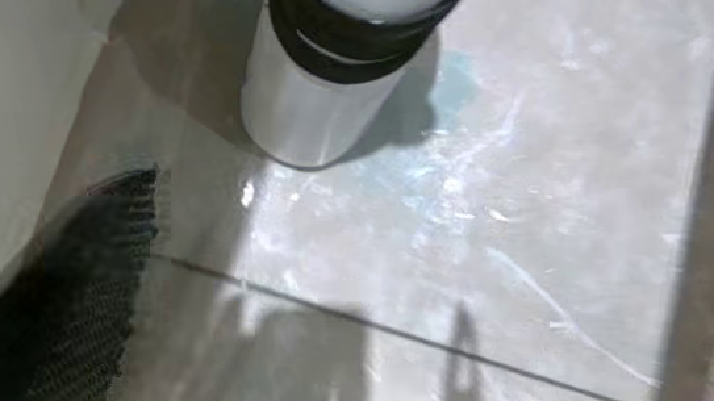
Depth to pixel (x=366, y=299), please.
I'd say 0.402 m.
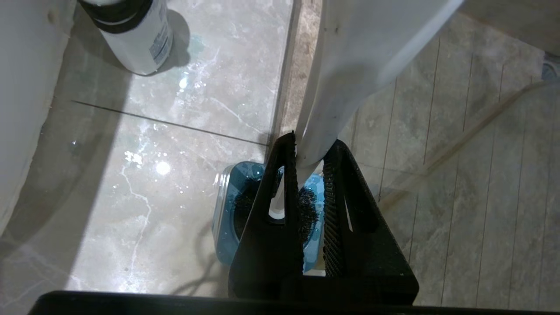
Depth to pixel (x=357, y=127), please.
I'd say 0.483 m.
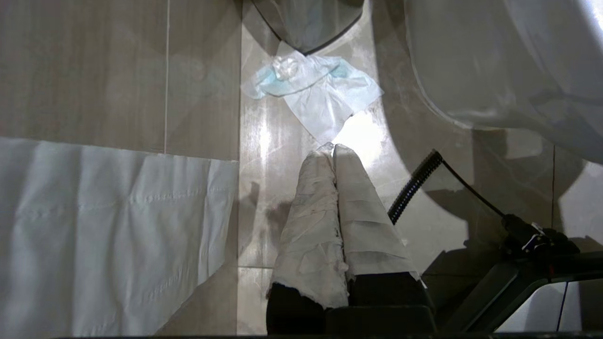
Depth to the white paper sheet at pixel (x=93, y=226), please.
I'd say 0.125 m.
